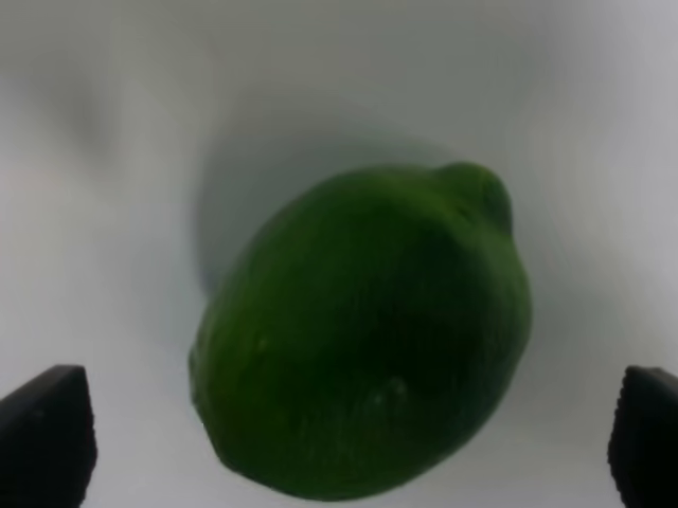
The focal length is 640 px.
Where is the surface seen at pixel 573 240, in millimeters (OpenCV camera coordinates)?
(61, -4, 170)

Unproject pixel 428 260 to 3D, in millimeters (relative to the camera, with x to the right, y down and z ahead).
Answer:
(16, 1, 121)

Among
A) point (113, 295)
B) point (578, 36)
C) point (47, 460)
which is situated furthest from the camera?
point (113, 295)

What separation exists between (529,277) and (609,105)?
48 millimetres

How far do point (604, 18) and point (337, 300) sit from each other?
9.4 cm

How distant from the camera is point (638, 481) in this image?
115 millimetres

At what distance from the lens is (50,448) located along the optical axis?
0.10 m

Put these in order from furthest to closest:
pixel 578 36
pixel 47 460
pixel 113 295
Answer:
pixel 113 295 > pixel 578 36 > pixel 47 460

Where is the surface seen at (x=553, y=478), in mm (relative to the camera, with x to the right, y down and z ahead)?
(64, 68, 197)

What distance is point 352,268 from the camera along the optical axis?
0.389 feet

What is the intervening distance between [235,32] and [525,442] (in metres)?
0.14

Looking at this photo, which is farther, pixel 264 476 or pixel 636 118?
pixel 636 118

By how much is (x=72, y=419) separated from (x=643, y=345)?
144 millimetres

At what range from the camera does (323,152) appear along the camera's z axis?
172 mm

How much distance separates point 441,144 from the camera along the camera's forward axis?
0.546 feet

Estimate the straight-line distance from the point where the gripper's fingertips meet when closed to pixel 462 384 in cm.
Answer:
2.3

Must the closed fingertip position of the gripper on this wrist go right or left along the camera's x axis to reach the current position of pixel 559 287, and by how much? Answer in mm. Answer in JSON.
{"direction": "right", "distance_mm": 56}

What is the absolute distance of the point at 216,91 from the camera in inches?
6.75

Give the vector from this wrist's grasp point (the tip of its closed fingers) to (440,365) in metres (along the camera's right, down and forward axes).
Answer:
(0.016, -0.009, 0.002)

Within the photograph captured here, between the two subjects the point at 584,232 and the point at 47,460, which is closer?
the point at 47,460

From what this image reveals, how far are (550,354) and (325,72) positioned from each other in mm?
99

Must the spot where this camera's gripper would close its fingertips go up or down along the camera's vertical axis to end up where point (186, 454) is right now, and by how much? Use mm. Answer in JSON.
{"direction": "down", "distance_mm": 37}

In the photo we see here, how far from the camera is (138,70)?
0.17m

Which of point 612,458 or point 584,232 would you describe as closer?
point 612,458

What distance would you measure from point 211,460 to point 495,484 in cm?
9.3

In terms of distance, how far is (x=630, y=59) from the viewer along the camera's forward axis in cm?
15.2

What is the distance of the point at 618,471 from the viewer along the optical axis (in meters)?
0.12
